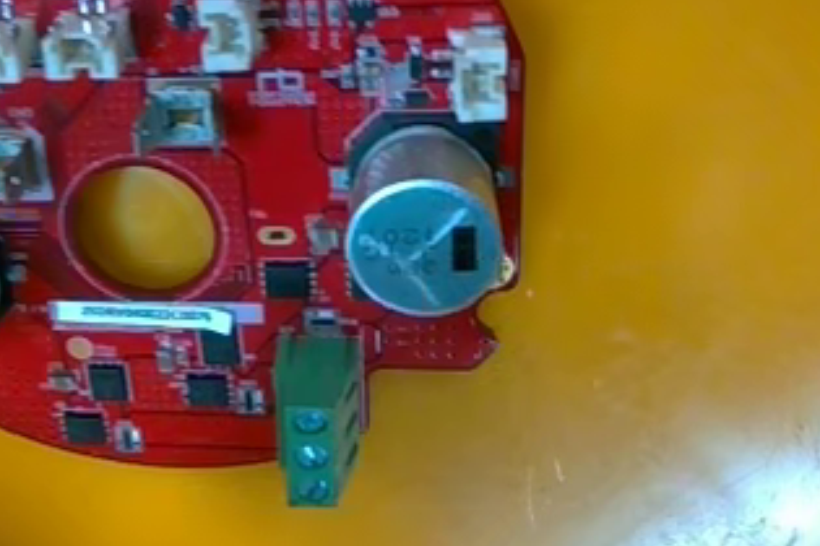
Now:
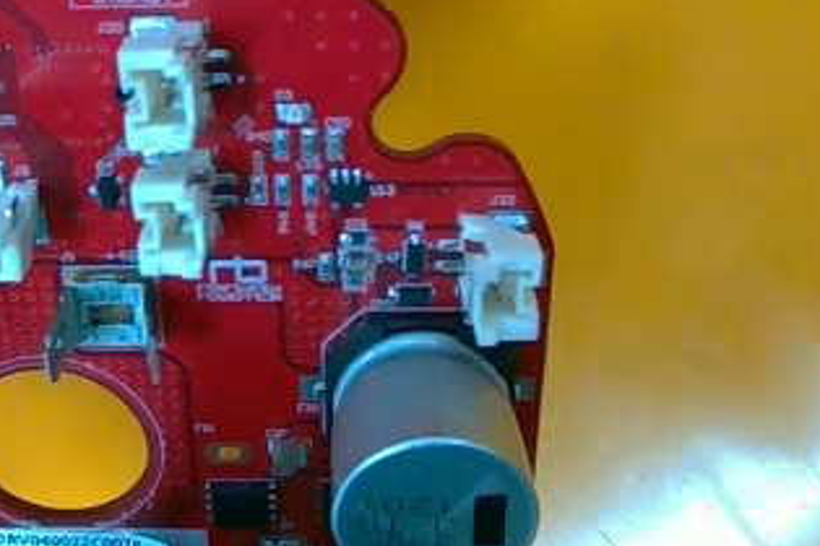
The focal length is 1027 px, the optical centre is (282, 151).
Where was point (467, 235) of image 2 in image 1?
moved
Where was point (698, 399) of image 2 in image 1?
out of view
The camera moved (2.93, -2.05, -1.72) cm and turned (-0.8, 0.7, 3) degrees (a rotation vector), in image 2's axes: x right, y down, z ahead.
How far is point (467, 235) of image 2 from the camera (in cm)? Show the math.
Same point in image 1: it moved, so can't triangulate
Depth by eye ≈ 8.9 cm
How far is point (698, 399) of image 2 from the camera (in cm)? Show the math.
Same point in image 1: out of view, so can't triangulate
Depth by eye ≈ 14.3 cm
